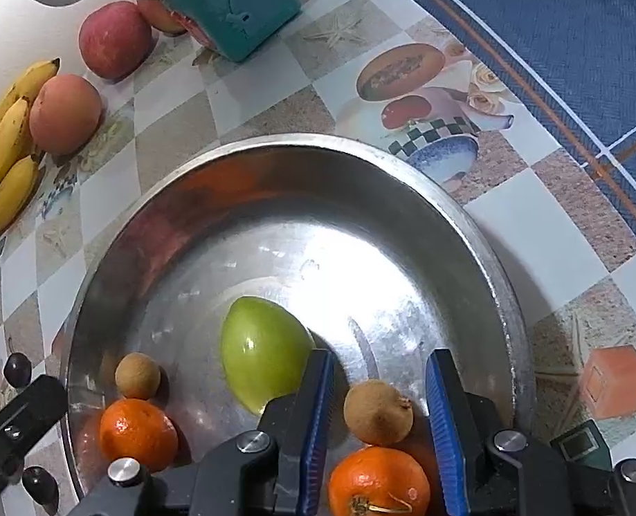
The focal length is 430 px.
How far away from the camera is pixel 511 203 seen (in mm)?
173

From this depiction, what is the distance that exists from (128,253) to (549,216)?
216mm

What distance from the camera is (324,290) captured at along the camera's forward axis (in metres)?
0.195

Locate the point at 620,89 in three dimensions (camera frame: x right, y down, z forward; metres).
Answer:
(0.155, -0.090, 0.167)

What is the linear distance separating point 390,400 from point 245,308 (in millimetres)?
70

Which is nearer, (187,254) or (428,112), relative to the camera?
(428,112)

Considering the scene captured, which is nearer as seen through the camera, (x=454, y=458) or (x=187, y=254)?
(x=454, y=458)

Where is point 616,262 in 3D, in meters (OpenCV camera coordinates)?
(0.123, 0.002, 0.145)

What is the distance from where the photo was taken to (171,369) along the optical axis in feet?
0.707

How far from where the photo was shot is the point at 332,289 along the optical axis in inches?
7.61

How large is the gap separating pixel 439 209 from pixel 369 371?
0.074 meters

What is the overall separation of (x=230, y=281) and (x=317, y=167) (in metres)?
0.075

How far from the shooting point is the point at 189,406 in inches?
8.02

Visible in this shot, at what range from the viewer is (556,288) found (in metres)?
0.153

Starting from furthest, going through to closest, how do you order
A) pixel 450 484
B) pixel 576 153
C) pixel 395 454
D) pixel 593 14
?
pixel 593 14 → pixel 576 153 → pixel 395 454 → pixel 450 484

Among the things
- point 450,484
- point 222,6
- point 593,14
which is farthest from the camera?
point 222,6

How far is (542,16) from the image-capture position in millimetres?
201

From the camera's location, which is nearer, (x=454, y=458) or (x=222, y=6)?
(x=454, y=458)

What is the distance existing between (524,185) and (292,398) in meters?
0.140

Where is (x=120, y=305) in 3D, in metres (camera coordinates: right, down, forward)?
(-0.115, 0.027, 0.226)

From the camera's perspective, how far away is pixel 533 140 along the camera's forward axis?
0.584 feet

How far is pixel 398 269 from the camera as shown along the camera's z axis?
18.1cm

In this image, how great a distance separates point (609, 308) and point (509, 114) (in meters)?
0.106
